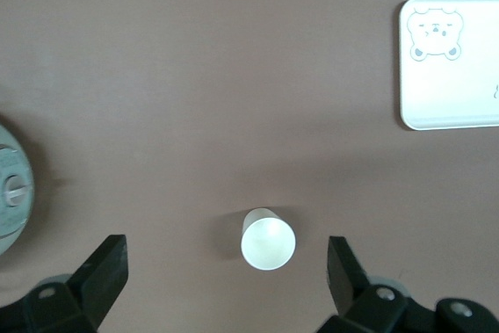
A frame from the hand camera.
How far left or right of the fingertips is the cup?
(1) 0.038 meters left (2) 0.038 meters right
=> 2
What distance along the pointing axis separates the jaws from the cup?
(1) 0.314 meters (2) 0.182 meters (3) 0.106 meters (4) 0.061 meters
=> 1
